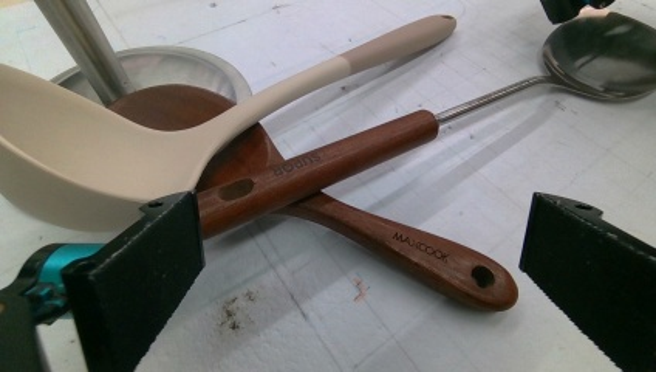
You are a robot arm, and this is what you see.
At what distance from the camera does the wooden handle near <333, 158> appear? I'd estimate 15.7 centimeters.
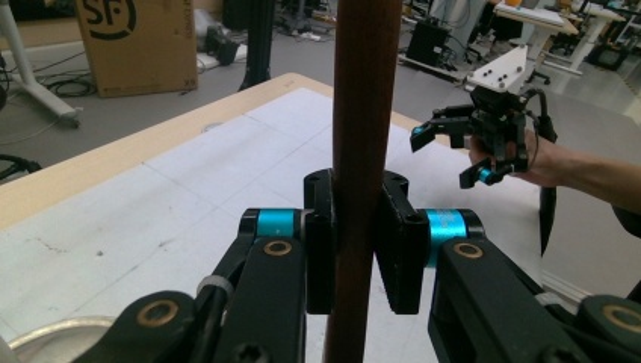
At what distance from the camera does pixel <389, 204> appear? I'd estimate 8.4 centimeters.
